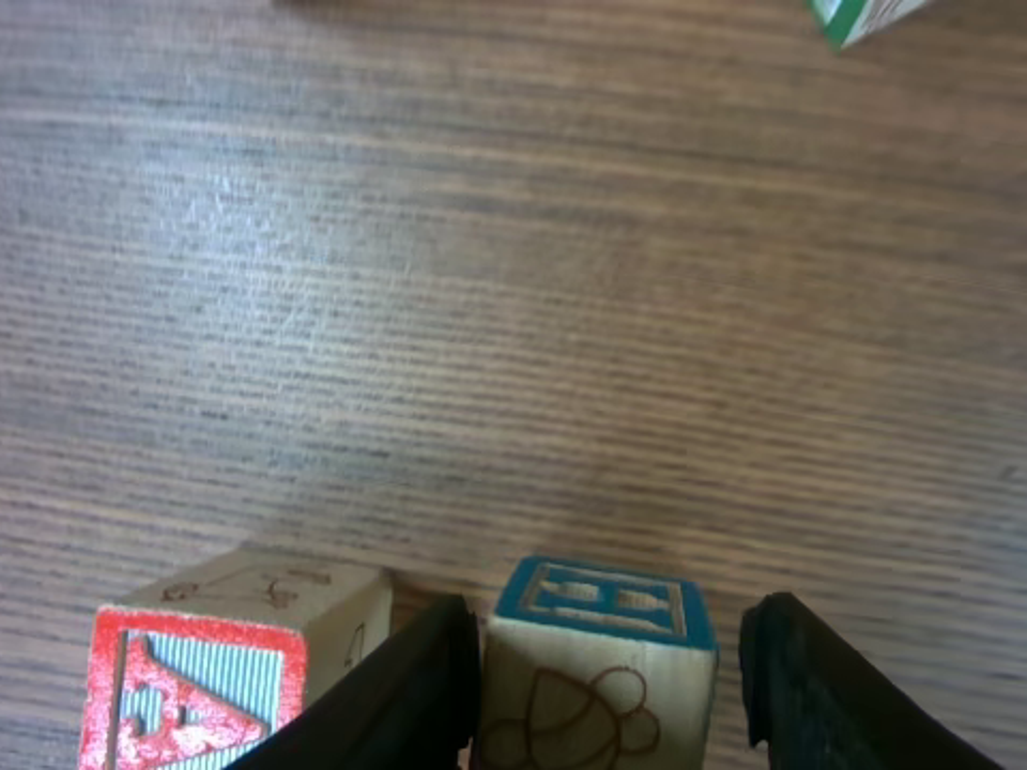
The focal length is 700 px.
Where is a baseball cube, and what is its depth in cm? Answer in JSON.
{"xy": [602, 649], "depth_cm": 8.0}
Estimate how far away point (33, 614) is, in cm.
12.4
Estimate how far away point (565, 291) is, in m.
0.12
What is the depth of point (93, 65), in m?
0.12
